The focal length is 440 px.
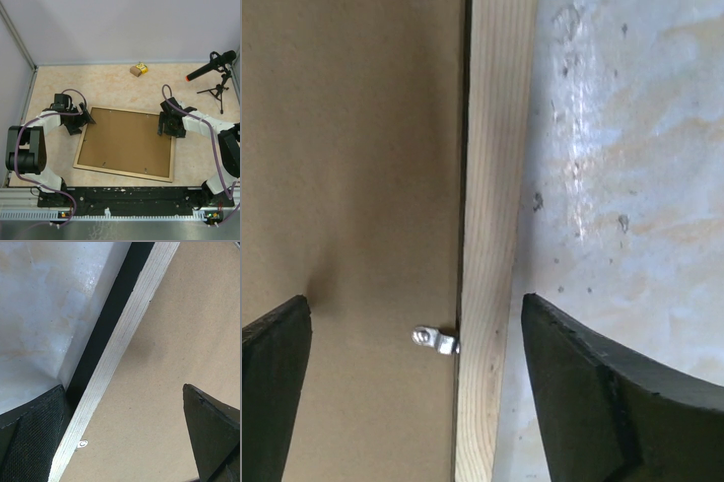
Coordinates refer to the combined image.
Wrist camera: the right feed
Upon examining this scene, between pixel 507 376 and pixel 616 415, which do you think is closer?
pixel 616 415

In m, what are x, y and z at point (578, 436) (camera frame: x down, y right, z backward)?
(0.043, 0.021, -0.099)

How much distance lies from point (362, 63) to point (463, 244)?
0.06m

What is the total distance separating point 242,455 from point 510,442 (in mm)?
138

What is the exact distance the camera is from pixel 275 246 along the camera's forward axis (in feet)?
0.46

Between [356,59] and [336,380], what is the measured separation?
4.70 inches

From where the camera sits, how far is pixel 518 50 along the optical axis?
12.3 centimetres

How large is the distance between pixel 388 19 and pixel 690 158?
99 millimetres

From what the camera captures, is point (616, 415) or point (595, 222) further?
point (595, 222)

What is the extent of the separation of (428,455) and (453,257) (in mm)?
99

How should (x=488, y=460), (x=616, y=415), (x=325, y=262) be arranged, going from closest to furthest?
(x=616, y=415)
(x=325, y=262)
(x=488, y=460)

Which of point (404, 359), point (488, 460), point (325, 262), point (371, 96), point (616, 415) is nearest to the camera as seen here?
point (616, 415)

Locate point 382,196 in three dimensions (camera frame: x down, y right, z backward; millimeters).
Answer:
(-14, -32, -138)

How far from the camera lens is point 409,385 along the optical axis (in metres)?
0.17

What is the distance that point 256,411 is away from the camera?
0.304 ft

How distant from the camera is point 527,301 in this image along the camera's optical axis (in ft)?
0.48

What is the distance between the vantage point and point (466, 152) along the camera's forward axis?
13.5cm

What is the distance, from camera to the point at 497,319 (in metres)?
0.16

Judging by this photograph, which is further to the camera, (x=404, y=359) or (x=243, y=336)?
(x=404, y=359)

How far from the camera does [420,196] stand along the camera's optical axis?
0.14 metres

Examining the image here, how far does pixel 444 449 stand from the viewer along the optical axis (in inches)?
7.49

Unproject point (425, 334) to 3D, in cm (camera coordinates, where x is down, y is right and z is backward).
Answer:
(3.5, -2.2, -16.3)

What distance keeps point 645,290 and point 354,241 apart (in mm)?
104
